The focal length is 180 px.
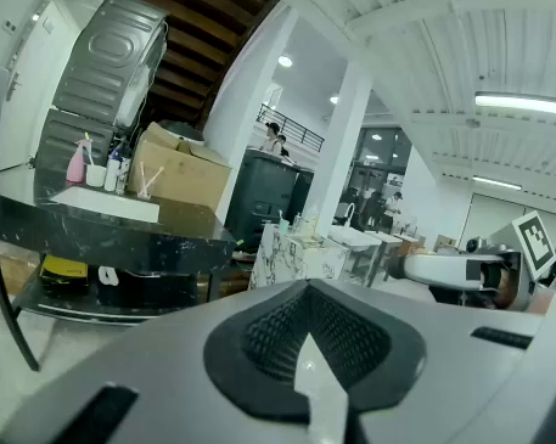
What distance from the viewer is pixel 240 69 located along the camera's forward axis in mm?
1668

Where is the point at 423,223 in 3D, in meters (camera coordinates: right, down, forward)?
(4.456, 0.175, 4.646)

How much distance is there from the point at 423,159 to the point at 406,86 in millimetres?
2339

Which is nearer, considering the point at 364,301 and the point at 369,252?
the point at 364,301

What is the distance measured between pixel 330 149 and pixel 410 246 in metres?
2.87

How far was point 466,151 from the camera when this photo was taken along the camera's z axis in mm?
2417

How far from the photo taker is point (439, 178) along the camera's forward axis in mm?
4266

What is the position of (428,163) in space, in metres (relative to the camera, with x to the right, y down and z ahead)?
(3.731, -1.359, 3.493)

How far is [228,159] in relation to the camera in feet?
4.29

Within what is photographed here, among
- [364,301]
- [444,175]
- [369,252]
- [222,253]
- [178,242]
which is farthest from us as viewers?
[444,175]

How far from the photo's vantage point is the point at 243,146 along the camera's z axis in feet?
4.28

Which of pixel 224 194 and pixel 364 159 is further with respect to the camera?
pixel 364 159

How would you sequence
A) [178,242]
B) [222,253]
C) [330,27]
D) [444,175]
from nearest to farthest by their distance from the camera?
[178,242], [222,253], [330,27], [444,175]

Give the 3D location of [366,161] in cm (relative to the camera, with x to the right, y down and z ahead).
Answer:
(298.1, -201.6, 548.4)

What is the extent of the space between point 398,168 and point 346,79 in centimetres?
456.7

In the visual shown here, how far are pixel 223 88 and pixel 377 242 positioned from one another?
2.97 meters

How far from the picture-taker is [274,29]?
113.5cm

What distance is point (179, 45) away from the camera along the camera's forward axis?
4.441 ft

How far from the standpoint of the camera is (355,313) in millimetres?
74

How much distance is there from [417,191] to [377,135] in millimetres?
2350

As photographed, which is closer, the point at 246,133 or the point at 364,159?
the point at 246,133

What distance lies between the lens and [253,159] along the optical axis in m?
1.54

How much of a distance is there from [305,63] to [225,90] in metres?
2.47
